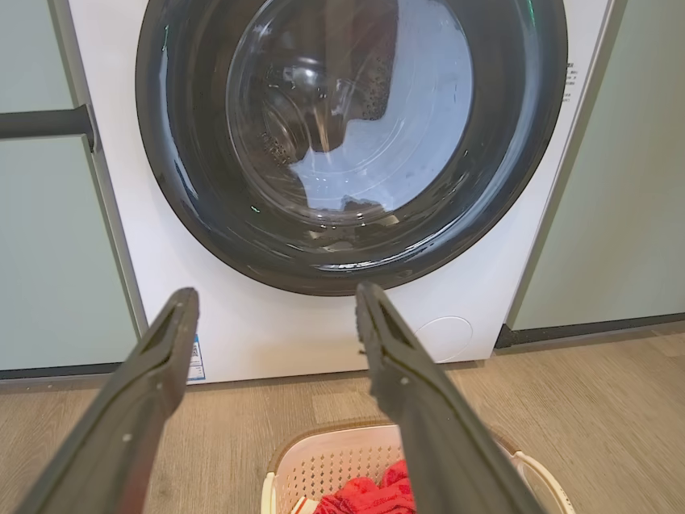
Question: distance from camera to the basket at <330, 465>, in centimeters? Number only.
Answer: 51.7

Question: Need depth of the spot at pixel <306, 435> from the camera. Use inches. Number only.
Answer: 19.1

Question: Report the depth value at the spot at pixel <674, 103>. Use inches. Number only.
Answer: 23.6

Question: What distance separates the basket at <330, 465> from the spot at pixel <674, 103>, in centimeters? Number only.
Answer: 69.2

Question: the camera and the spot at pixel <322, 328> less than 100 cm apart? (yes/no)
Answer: Yes

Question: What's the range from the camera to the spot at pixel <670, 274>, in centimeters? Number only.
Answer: 79.8

